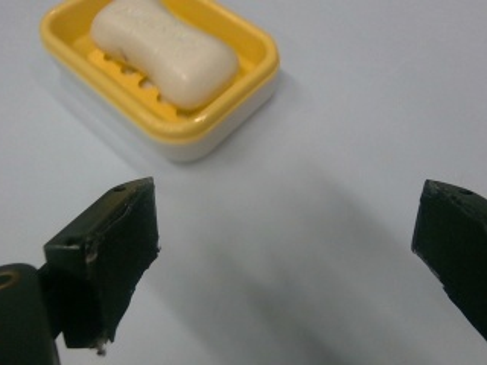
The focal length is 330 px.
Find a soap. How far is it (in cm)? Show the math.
Location: (165, 49)
Opposite edges: (146, 74), (182, 20)
Apparent size = sqrt((182 - 146)^2 + (74 - 20)^2) = 65 px
True size ≈ 3.8 cm
Depth = focal length * true size / apparent size = 330 * 3.8 / 65 = 19.3 cm
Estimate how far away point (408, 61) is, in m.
0.243
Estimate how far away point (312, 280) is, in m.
0.169
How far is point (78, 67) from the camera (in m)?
0.183
